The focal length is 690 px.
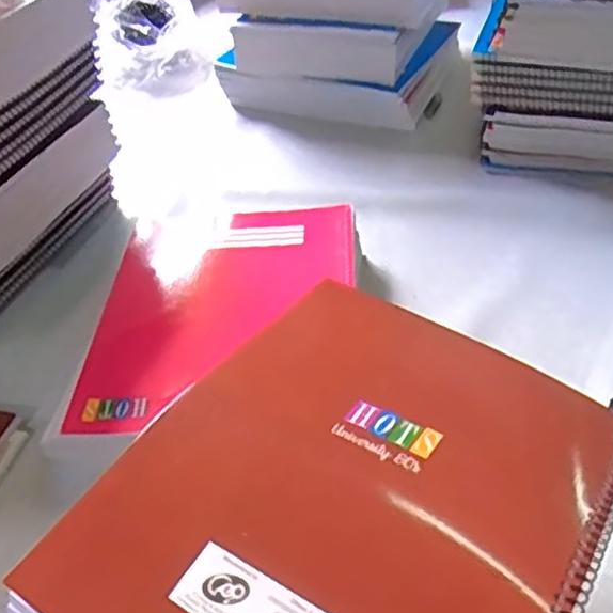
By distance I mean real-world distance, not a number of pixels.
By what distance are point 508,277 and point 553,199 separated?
4.87 inches

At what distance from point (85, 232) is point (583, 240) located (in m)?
0.486

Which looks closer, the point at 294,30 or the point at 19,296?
the point at 19,296

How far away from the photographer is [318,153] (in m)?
0.792

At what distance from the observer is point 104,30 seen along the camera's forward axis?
0.972 metres

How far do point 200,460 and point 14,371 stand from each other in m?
0.324

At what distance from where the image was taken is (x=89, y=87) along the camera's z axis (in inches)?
25.89

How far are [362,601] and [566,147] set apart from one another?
0.563 metres

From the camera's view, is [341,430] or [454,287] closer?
[341,430]

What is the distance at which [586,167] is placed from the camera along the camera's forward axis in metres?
0.701

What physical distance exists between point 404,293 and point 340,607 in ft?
1.196

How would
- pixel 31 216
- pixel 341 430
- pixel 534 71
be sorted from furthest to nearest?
1. pixel 534 71
2. pixel 31 216
3. pixel 341 430

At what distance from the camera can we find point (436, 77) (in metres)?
0.821

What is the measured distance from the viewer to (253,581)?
0.281 m

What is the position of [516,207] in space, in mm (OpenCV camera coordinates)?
(205, -97, 675)

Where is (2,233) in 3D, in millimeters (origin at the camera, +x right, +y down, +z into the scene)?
(-251, -61, 570)

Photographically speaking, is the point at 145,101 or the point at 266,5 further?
the point at 145,101

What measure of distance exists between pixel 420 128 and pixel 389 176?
0.338 ft

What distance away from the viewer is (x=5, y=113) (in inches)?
21.90

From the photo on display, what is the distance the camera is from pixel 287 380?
13.93 inches

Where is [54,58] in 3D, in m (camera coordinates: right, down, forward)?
(-0.218, -0.215, 0.593)

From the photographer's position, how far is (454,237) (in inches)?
25.74

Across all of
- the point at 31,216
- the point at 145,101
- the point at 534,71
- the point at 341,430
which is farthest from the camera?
the point at 145,101
